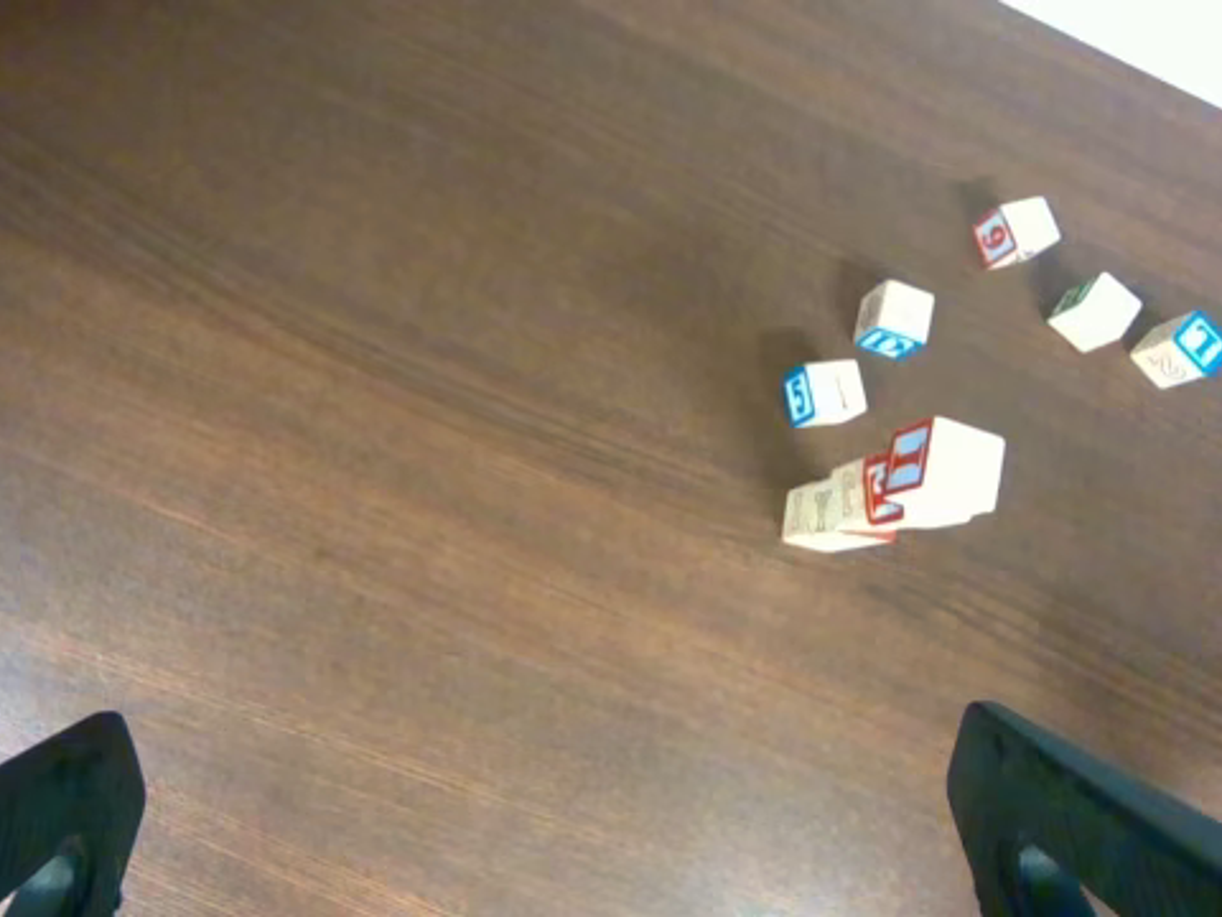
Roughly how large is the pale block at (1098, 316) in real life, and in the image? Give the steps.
Physical size ≈ 3.8 cm
Endpoints: (1071, 291), (1120, 335)
Size in the image = √((1120 − 1071)² + (335 − 291)²) = 66 px
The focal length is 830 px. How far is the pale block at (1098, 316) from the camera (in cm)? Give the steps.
Depth = focal length × physical size ÷ size in the image = 830 × 3.8 ÷ 66 = 47.8 cm
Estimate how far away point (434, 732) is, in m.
0.407
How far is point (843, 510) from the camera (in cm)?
38.8
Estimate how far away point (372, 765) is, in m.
0.399
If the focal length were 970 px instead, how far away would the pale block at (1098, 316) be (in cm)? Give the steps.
Depth = focal length × physical size ÷ size in the image = 970 × 3.8 ÷ 66 = 55.8 cm
